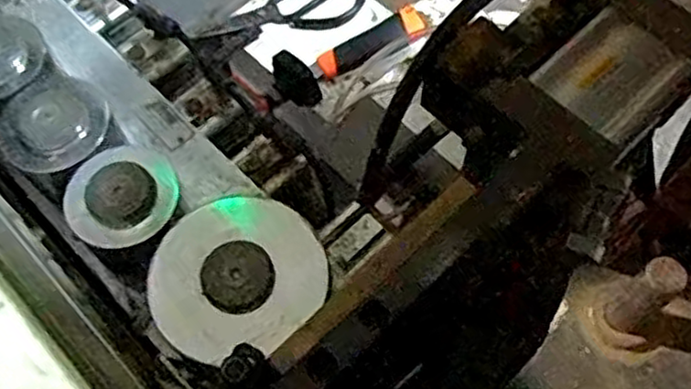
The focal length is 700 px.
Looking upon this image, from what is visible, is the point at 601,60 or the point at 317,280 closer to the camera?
the point at 317,280

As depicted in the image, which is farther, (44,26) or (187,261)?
(44,26)

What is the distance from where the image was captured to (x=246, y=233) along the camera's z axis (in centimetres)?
38.6

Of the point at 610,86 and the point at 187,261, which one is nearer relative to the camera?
the point at 187,261

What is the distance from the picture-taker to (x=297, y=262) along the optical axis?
0.378 m

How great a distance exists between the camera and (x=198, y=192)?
1.608 feet

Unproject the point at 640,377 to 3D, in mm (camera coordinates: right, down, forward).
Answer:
(129, 80, 311)

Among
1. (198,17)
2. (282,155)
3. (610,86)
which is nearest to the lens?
(610,86)

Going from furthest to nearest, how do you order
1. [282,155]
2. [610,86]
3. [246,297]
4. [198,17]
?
[198,17]
[282,155]
[610,86]
[246,297]

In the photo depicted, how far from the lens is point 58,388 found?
187 mm

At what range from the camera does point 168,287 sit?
374mm

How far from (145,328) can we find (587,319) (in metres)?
0.269

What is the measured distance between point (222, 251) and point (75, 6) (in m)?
0.307

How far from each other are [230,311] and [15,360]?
0.180 meters

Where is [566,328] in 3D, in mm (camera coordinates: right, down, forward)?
(100, 61, 322)

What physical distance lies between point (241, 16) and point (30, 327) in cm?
65.1

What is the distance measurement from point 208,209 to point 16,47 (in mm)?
185

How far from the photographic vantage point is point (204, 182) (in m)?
0.492

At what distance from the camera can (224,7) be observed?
0.809 m

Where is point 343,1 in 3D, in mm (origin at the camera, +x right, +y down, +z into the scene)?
(-2, -220, 805)

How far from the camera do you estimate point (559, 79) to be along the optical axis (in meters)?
0.429

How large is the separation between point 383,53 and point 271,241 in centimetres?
43.0

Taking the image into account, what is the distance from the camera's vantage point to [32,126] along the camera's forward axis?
428 millimetres
